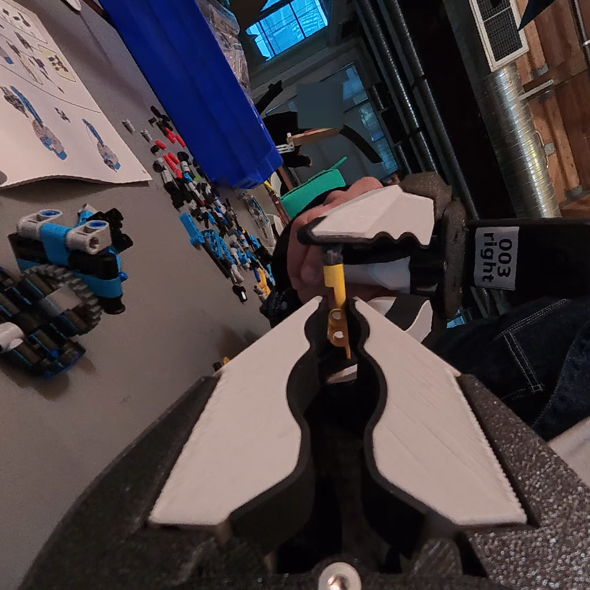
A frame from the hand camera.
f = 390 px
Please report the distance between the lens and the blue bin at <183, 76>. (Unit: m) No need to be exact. around 0.55m
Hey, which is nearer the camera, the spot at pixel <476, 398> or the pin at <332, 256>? the spot at pixel <476, 398>
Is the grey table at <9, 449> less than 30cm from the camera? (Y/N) Y
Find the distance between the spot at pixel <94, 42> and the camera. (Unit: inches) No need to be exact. around 17in
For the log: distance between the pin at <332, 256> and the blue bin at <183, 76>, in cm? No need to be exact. around 50cm
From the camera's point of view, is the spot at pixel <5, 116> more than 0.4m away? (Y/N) N
